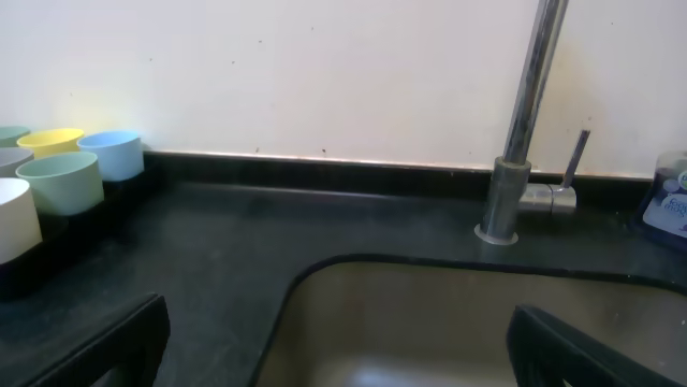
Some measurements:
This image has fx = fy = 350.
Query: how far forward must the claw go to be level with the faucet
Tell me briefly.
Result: The faucet: 26.2 centimetres.
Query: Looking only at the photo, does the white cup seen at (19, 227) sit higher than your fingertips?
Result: Yep.
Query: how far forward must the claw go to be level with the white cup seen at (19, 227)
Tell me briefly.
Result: The white cup seen at (19, 227): 19.7 centimetres.
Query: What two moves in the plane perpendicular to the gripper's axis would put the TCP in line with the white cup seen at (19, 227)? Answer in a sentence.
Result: Move 30.7 centimetres to the left and 10.7 centimetres down.
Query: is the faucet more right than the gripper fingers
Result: Yep.
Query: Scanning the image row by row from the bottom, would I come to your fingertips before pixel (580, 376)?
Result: Nope.
